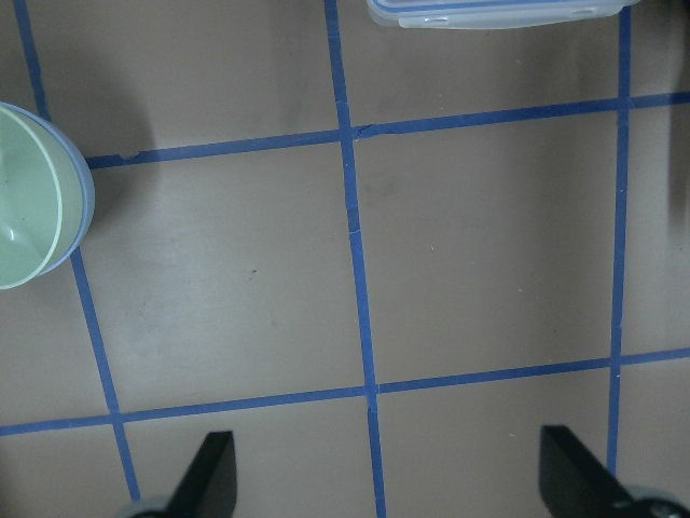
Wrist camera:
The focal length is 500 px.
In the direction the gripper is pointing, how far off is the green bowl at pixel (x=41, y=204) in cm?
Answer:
Ignoring sideways offset, the green bowl is ahead of the fingertips along the gripper's axis by 26.3cm.
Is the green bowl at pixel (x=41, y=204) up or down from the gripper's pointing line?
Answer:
For pointing at the green bowl at pixel (x=41, y=204), the required vertical shift in the tool frame is up.
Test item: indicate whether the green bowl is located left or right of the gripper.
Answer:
Horizontally, the green bowl is offset from the gripper to the left.
